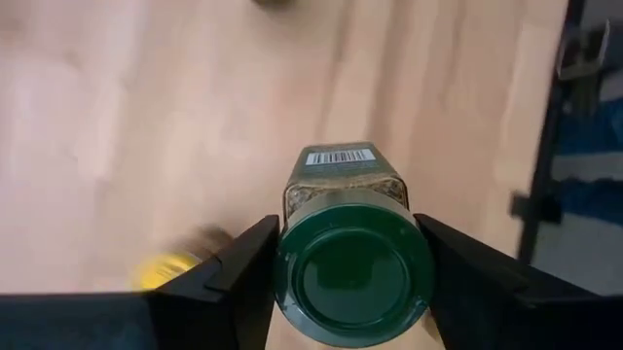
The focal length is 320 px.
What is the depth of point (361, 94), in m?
0.314
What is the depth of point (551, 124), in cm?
33.1
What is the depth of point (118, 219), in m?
0.296
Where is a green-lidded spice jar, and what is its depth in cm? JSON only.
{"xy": [353, 262], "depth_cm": 8.3}
